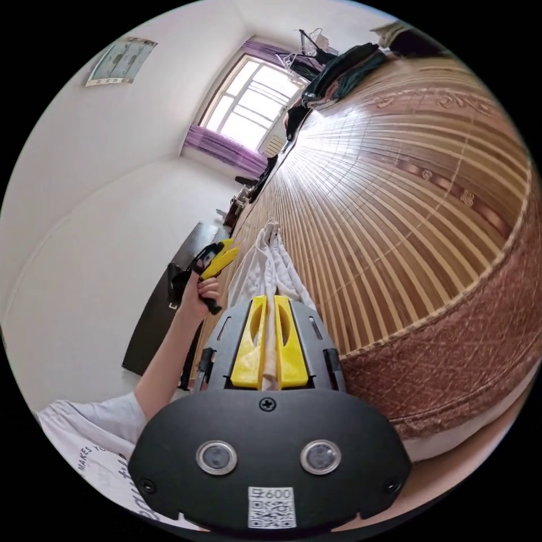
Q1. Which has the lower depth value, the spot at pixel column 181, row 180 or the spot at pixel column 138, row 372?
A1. The spot at pixel column 138, row 372.

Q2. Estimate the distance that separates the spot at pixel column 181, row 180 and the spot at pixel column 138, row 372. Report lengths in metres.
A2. 4.06 meters.

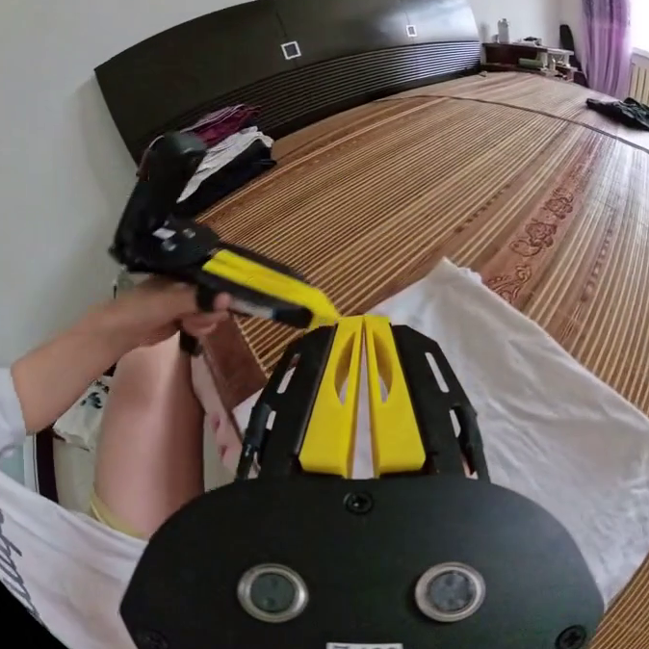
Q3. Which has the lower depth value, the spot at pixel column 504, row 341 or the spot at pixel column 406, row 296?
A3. The spot at pixel column 504, row 341.

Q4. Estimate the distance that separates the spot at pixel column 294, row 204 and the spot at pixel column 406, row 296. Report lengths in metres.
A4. 0.40 meters.

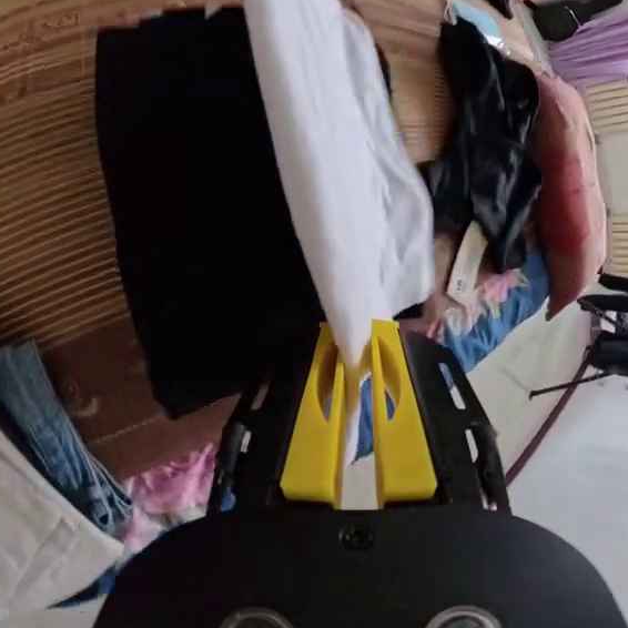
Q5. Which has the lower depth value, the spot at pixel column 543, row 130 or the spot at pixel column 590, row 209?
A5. The spot at pixel column 543, row 130.

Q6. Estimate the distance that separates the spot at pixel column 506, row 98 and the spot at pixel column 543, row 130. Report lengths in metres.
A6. 0.12 meters.

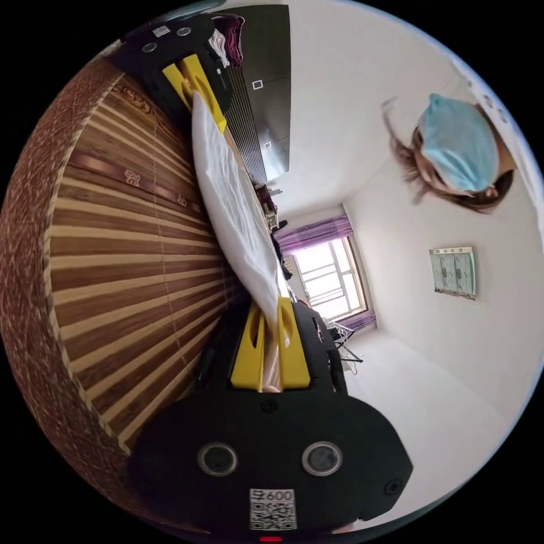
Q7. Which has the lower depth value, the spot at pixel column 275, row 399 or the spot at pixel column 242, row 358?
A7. The spot at pixel column 275, row 399.

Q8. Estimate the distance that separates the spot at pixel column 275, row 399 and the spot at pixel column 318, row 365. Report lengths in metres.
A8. 0.03 meters.

